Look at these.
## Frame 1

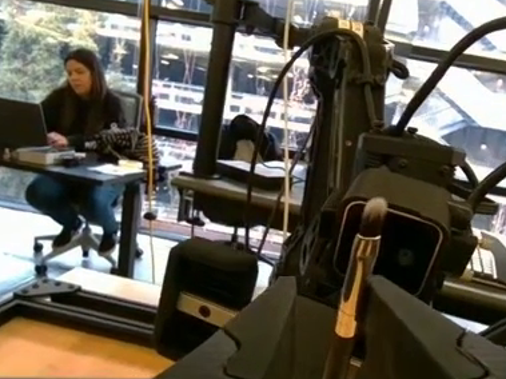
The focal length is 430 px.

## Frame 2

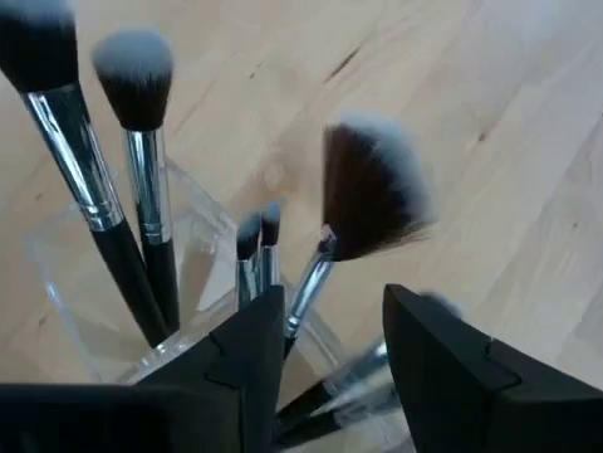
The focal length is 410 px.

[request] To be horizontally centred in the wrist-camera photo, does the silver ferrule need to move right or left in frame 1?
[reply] left
